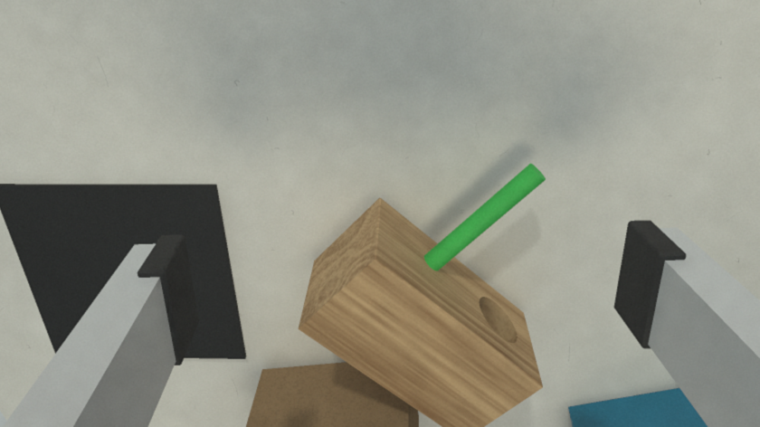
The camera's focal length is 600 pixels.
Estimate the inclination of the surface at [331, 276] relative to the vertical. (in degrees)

0

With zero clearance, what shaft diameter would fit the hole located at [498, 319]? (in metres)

0.02

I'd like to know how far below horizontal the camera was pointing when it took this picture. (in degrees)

60

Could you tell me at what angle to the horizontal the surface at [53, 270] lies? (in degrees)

0

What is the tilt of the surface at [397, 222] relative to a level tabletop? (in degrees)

90

